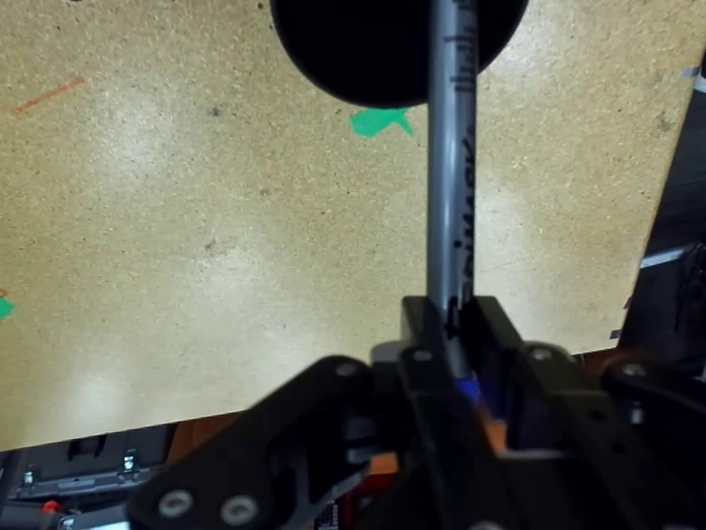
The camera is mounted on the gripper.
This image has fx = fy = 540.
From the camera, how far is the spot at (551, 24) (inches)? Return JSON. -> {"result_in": 12}
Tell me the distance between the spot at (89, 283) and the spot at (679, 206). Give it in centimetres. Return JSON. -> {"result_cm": 170}
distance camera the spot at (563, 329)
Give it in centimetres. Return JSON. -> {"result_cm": 55}
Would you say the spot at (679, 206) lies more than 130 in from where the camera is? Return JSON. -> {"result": false}
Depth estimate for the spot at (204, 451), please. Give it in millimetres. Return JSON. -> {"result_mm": 94}
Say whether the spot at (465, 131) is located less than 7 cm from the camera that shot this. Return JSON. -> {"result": false}
